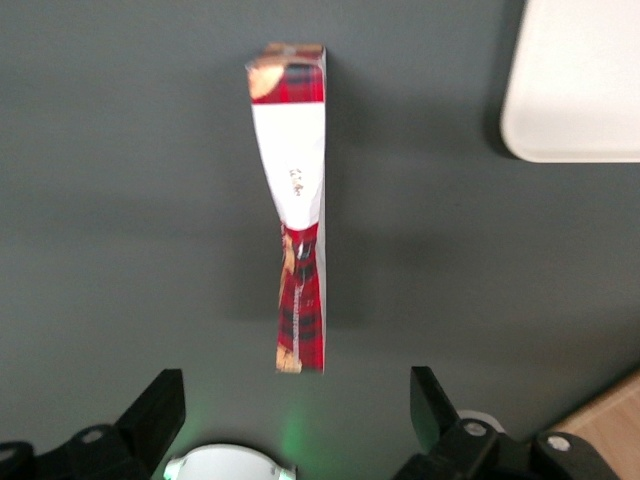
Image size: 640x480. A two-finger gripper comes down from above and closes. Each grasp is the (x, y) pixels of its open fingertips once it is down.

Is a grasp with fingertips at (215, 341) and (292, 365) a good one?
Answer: No

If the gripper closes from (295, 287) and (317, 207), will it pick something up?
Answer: No

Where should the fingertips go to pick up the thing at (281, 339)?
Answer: [[270, 236], [333, 238]]

